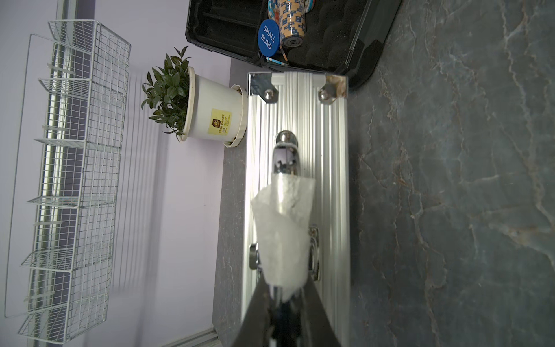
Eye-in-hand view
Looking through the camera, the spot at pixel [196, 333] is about 63 centimetres away.
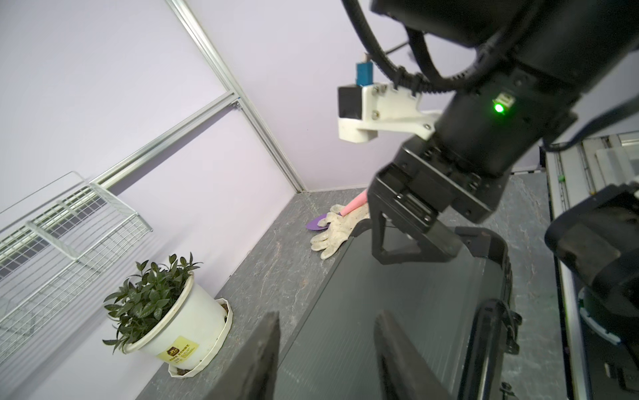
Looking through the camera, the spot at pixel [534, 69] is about 10 centimetres away.
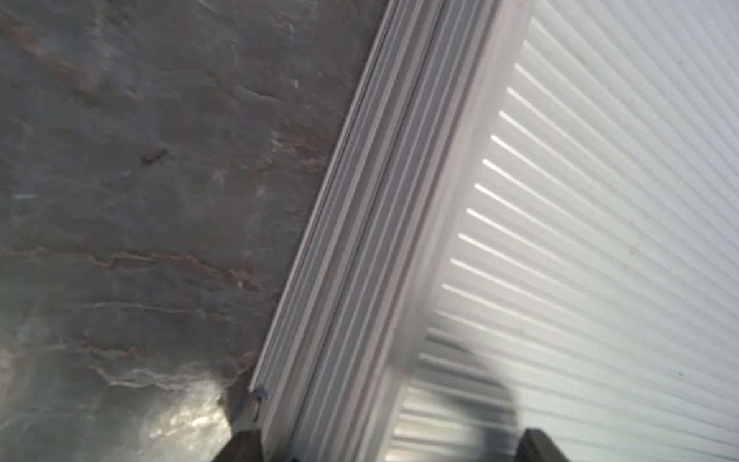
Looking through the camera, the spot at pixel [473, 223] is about 9 centimetres away.
